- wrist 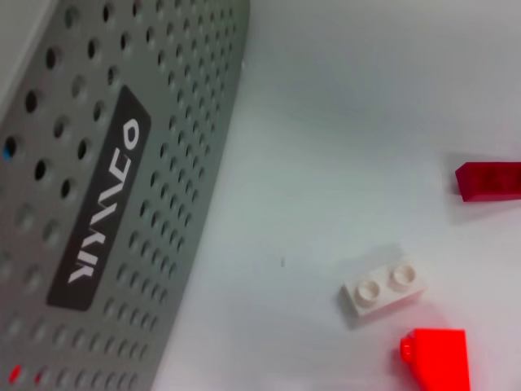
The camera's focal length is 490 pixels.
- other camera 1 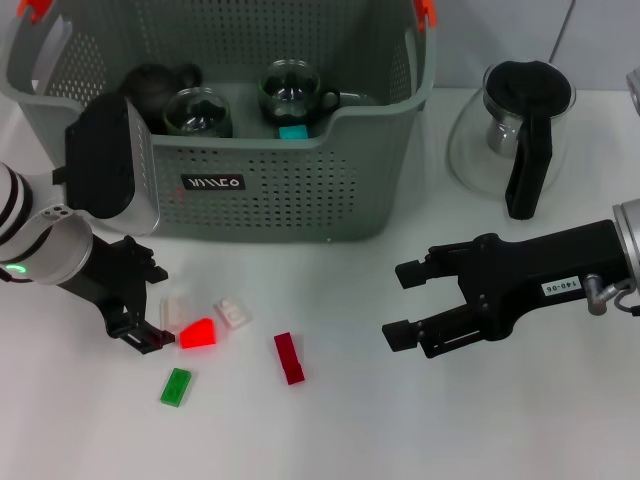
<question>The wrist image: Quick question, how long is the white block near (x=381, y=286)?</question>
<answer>Approximately 3.0 centimetres.</answer>
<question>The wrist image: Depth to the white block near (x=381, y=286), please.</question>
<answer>Approximately 20.4 centimetres.</answer>
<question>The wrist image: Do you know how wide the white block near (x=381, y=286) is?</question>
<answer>Approximately 1.5 centimetres.</answer>
